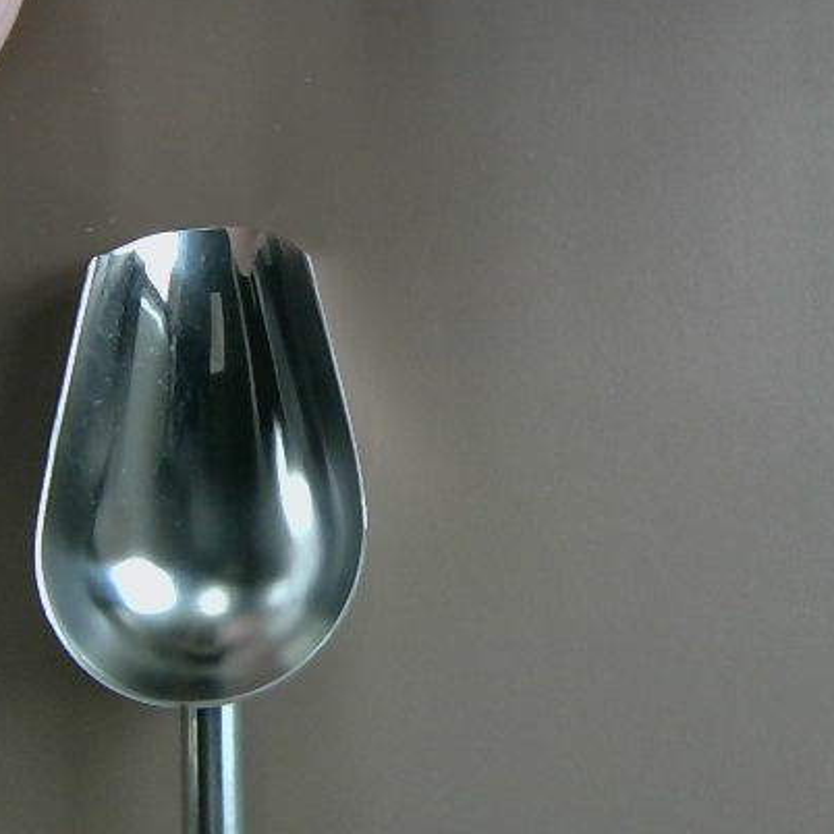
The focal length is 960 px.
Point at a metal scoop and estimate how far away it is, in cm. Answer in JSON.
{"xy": [202, 527], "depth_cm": 29.1}
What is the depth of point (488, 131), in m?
0.321
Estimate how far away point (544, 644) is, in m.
0.321
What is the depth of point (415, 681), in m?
0.319
